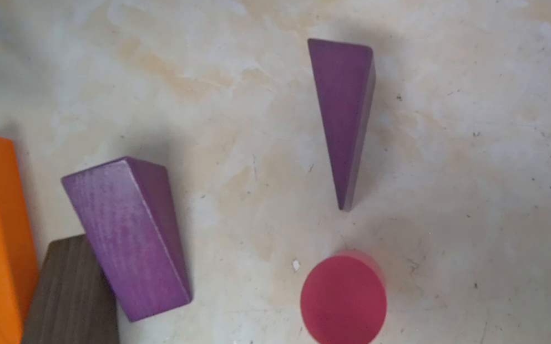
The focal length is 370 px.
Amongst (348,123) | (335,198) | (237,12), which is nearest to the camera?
(348,123)

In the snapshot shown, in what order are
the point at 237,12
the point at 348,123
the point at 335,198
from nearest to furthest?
1. the point at 348,123
2. the point at 335,198
3. the point at 237,12

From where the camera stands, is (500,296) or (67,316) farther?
(67,316)

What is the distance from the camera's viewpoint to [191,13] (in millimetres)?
196

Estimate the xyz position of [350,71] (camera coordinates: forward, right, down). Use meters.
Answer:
(0.137, 0.029, -0.036)

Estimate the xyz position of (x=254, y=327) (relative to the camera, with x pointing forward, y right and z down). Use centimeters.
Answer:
(16.9, -0.7, 6.2)

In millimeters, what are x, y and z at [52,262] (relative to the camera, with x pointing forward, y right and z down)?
(195, -96, 37)

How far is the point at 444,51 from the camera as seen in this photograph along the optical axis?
0.155 meters

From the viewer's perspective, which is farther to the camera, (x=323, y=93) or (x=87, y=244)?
(x=87, y=244)

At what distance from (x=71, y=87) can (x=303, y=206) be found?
0.132 metres

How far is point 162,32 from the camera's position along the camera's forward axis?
0.200 metres

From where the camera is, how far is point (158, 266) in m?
0.175

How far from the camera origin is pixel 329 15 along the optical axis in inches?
6.86

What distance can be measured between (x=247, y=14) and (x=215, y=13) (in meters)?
0.017

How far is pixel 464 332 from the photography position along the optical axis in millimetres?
142

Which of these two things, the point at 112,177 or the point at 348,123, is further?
the point at 112,177

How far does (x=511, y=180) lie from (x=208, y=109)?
14.1 cm

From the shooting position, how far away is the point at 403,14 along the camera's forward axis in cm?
16.3

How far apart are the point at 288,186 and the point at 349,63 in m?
0.060

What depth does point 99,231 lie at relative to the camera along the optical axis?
177 millimetres

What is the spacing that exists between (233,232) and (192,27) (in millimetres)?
97

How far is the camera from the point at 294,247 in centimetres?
16.7
